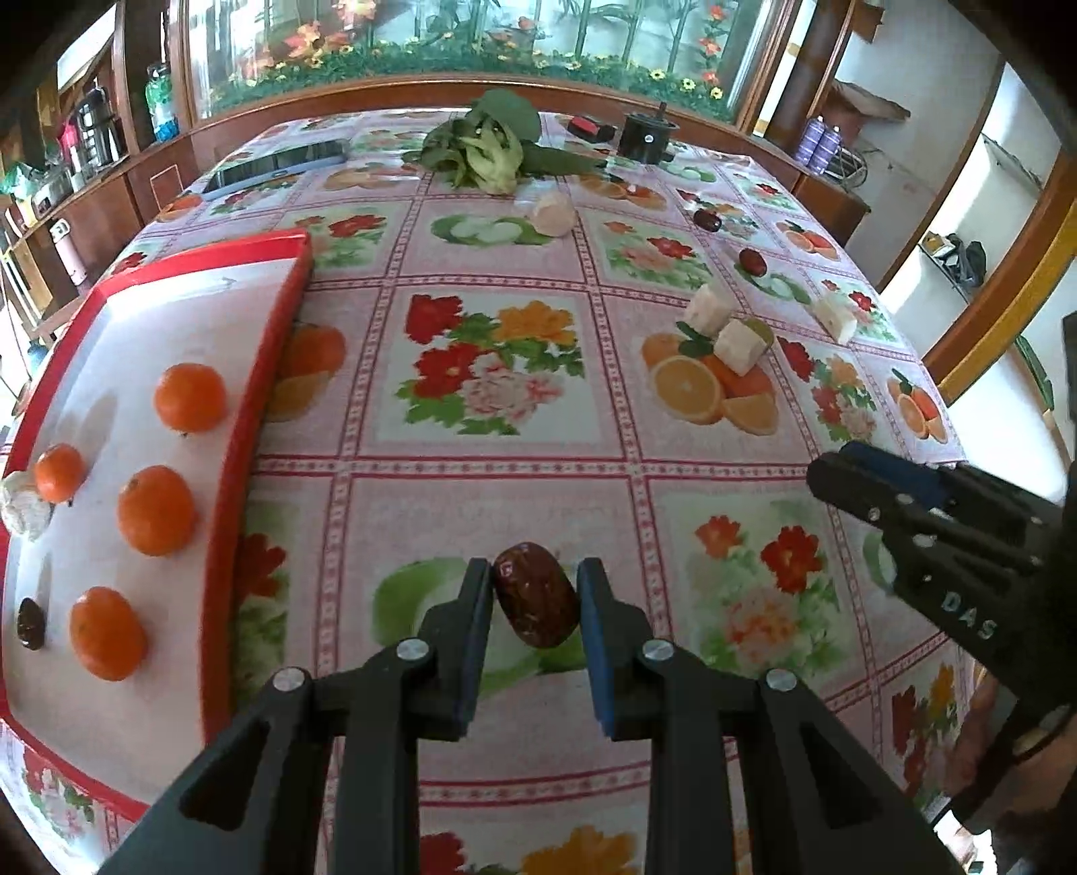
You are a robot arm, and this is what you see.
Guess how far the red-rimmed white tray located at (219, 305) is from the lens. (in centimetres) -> roughly 18.9 centimetres
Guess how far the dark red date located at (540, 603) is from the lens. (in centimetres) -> roughly 10.9 centimetres
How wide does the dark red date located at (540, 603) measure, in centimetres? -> roughly 2.0 centimetres
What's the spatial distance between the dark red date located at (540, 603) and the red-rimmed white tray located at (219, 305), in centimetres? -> roughly 25.4 centimetres
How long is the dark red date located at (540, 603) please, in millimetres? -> roughly 32 millimetres
